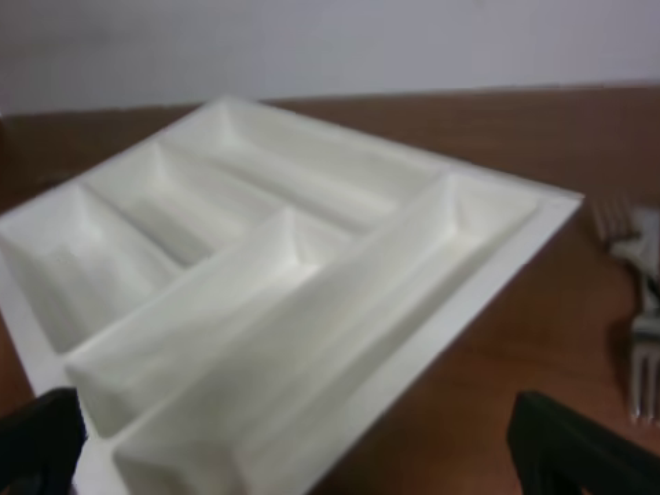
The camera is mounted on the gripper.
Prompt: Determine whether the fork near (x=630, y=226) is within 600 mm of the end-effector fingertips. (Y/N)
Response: Y

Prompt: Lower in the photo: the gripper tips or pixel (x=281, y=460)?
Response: pixel (x=281, y=460)

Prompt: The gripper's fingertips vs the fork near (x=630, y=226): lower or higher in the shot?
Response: lower

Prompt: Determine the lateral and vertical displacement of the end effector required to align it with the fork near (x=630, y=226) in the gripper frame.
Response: right: 252 mm, down: 53 mm

